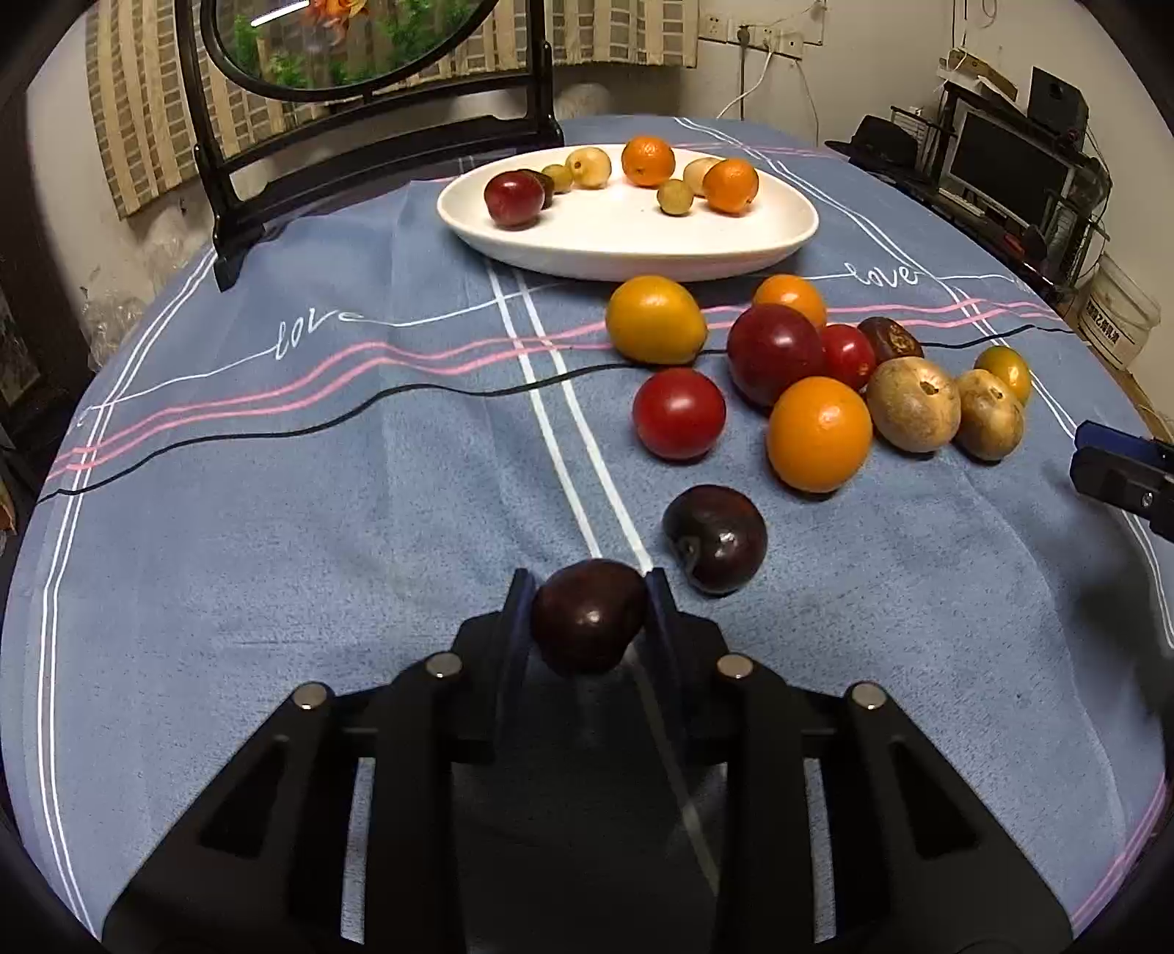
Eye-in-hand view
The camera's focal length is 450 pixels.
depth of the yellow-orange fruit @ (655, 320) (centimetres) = 17
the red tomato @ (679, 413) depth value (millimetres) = 142
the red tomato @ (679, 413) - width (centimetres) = 3
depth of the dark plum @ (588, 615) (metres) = 0.10
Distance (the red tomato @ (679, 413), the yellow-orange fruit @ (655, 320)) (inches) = 2
